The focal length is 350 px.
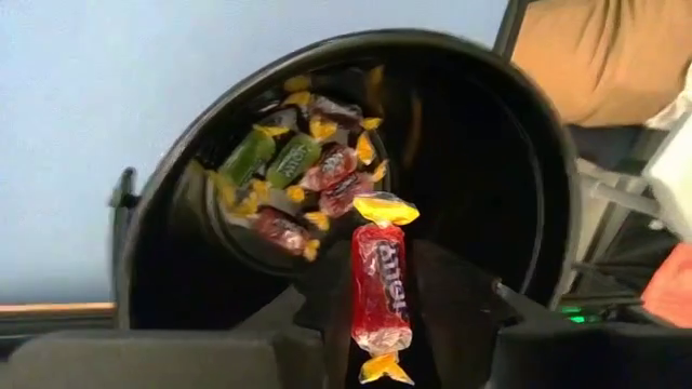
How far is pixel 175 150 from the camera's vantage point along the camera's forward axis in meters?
0.08

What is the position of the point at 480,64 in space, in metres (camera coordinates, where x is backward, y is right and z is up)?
(-0.104, 0.040, 0.040)

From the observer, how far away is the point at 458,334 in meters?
0.07

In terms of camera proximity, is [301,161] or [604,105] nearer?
[301,161]

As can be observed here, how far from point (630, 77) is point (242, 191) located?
1.975ft

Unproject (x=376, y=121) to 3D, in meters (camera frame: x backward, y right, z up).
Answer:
(-0.196, 0.016, 0.043)

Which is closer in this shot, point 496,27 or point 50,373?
point 50,373

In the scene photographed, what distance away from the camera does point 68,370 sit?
36 mm

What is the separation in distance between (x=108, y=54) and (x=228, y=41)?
54 mm

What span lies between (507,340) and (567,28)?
58.9 cm

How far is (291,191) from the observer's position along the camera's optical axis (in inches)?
7.79

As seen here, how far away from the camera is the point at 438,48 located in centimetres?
9.4

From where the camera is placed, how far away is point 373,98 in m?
0.18

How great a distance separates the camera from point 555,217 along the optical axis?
13.3 centimetres

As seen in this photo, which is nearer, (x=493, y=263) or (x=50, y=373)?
(x=50, y=373)

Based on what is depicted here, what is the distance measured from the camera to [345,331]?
0.293 ft

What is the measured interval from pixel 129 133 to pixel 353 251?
14.1cm
